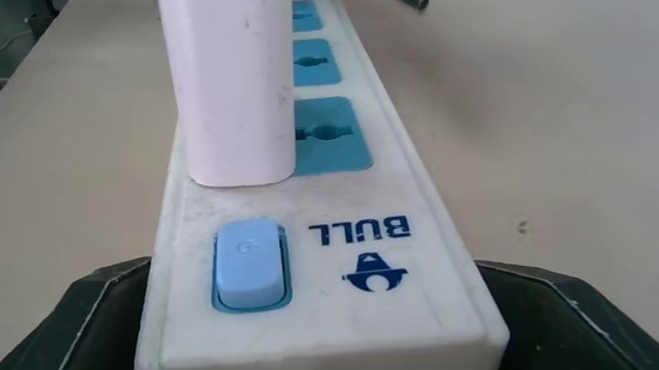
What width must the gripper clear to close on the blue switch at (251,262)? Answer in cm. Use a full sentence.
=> The span of the blue switch at (251,262) from edge to edge is 1.1cm.
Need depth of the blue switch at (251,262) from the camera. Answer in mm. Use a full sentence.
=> In camera coordinates, the blue switch at (251,262) has a depth of 77mm.
